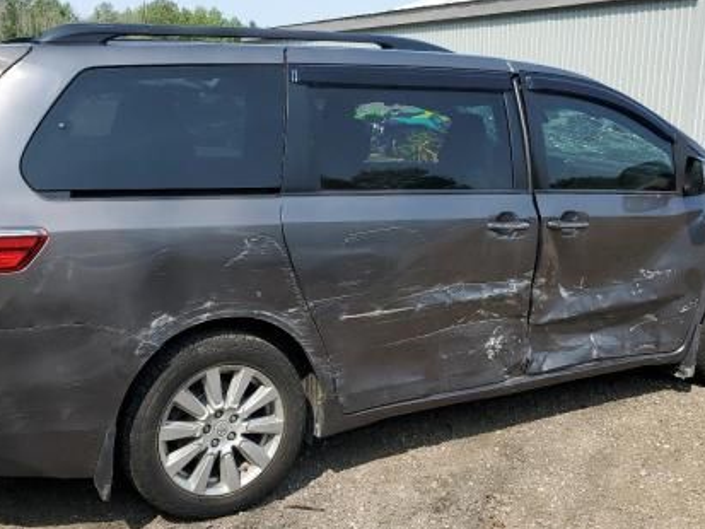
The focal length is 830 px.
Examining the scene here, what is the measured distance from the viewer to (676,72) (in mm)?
15827

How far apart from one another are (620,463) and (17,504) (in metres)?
2.64

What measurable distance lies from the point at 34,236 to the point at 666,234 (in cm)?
302

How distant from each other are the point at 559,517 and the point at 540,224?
1.29m

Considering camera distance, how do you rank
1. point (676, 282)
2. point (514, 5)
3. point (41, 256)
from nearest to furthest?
1. point (41, 256)
2. point (676, 282)
3. point (514, 5)

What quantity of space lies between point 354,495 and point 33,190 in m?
1.78

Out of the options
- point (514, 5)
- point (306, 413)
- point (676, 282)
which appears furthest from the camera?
point (514, 5)

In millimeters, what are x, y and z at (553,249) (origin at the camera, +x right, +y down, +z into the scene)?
(929, -66, 3837)

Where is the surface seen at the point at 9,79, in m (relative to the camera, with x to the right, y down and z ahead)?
(-1.18, -0.64, 2.86)

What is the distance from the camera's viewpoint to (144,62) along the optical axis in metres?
3.06

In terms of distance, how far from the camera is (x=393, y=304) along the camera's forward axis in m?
3.44

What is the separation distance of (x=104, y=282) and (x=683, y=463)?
8.82 ft

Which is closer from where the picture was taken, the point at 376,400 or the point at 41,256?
the point at 41,256

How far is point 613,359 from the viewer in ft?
13.7

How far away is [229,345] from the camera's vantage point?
3.11 m

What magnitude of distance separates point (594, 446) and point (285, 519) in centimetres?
159

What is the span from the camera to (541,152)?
3.86 metres

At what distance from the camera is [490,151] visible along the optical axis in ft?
12.3

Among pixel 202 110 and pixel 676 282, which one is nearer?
pixel 202 110

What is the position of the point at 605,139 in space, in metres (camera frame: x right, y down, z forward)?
(1.26, -0.62, 4.17)

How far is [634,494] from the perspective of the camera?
3.51 m

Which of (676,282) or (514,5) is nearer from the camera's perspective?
(676,282)

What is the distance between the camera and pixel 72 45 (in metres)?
3.00
